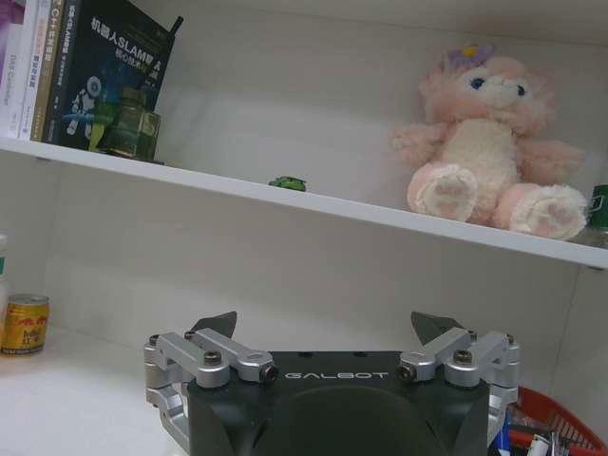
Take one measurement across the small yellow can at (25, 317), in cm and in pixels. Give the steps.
True size ≈ 9.8 cm
Edge pixels: (21, 353), (29, 293)
Size in pixels = √((29 − 21)² + (353 − 293)²) = 61 px
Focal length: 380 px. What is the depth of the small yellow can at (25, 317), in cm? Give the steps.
Distance from the camera = focal length × true size ÷ size in pixels = 380 × 9.8 ÷ 61 = 61.0 cm
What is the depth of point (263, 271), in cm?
68.1
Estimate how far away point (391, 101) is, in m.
0.635
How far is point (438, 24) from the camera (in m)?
0.606
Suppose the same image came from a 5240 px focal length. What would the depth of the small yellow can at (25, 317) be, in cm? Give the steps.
Distance from the camera = focal length × true size ÷ size in pixels = 5240 × 9.8 ÷ 61 = 841.8 cm
